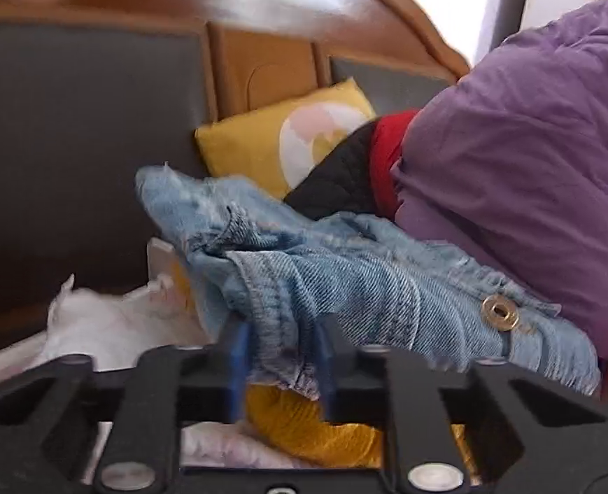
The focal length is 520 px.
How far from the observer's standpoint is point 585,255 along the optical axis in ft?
1.561

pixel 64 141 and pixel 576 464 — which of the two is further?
pixel 64 141

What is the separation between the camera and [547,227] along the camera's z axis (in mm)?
485

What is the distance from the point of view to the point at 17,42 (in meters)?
0.501

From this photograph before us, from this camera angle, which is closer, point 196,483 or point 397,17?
point 196,483

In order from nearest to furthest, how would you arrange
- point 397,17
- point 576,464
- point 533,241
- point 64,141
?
point 576,464, point 533,241, point 64,141, point 397,17

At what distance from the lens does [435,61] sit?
4.373 feet

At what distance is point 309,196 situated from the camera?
2.265 ft

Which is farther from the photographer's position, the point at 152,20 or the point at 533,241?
the point at 152,20

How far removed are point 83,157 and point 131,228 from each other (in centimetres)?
10.8

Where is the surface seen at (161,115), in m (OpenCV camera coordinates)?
(-0.192, -0.176, 0.671)

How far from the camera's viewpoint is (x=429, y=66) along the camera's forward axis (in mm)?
1293

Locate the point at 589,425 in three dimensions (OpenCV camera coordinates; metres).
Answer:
(0.045, 0.029, 0.071)

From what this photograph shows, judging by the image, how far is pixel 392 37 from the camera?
114.9 centimetres

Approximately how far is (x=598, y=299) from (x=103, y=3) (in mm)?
716

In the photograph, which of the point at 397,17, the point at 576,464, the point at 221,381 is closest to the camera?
the point at 576,464

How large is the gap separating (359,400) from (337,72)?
957 millimetres

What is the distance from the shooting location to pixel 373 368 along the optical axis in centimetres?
10.3

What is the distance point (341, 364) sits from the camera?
10.4cm

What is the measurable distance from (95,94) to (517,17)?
1.652 metres

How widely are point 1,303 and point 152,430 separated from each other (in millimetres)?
529

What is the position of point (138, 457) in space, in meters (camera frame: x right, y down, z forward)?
(-0.023, 0.030, 0.066)

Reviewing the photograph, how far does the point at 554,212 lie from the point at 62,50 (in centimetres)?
58.5
